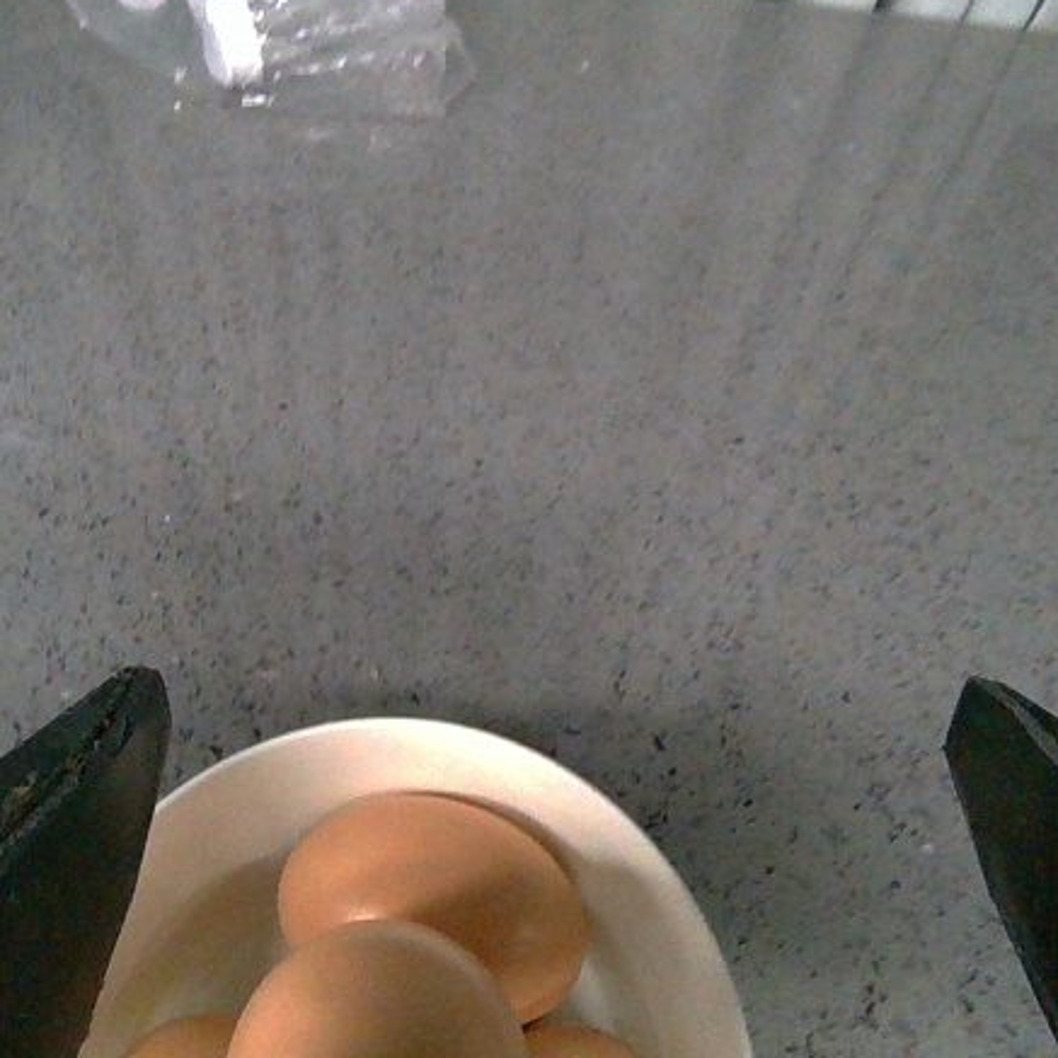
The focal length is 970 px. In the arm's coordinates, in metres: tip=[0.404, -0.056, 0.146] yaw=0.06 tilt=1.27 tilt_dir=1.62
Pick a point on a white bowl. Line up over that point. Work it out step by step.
White bowl: at (199, 943)
Going straight down, the gripper lands at: (494, 949)
Offset right in the picture ~ -0.052 m
Offset up in the picture ~ 0.004 m
Picture right, in the arm's axes = (cos(yaw), sin(yaw)) = (cos(0.06), sin(0.06)) = (0.998, 0.060)
Picture up, in the arm's axes = (-sin(yaw), cos(yaw)) = (-0.060, 0.998)
Move = offset right * picture right + offset up * picture up = -0.052 * (0.998, 0.060) + 0.004 * (-0.060, 0.998) = (-0.052, 0.001) m
Goal = tip + move = (0.404, -0.056) + (-0.052, 0.001) = (0.352, -0.055) m
Distance to move = sqrt((-0.052)**2 + 0.001**2) = 0.052 m
Lined up before the move (within 0.02 m)? 0.052 >= 0.02, so no
